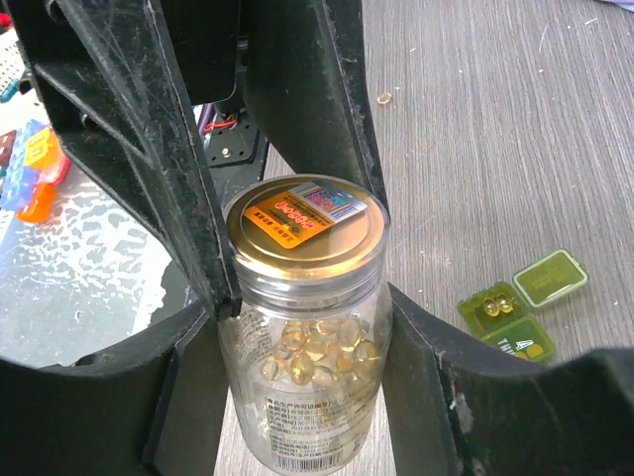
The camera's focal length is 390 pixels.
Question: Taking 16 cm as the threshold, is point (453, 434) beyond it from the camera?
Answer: Nope

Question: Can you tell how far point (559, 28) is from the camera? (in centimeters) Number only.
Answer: 37.5

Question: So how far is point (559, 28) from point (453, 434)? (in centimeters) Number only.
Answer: 44.9

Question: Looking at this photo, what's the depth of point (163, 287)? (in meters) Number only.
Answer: 0.427

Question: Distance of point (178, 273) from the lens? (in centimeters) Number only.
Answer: 42.7

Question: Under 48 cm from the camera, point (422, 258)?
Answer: Yep

